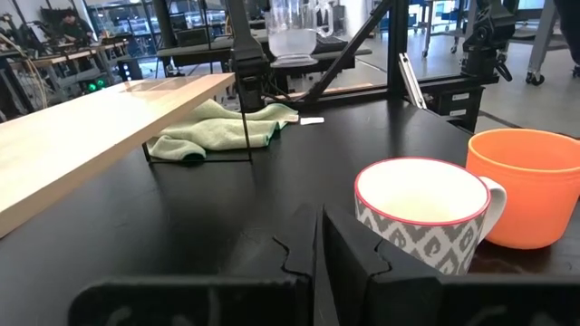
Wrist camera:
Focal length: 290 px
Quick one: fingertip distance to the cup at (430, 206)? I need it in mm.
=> roughly 98 millimeters
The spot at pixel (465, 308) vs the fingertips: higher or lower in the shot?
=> lower
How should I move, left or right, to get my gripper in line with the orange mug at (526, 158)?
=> right
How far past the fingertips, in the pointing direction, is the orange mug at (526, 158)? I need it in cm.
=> roughly 17.5 centimeters
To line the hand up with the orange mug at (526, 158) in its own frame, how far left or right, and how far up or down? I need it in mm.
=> right 219 millimeters and down 34 millimeters
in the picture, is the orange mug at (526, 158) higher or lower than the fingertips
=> higher
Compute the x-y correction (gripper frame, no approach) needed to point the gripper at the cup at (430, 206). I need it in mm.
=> right 72 millimeters and down 28 millimeters
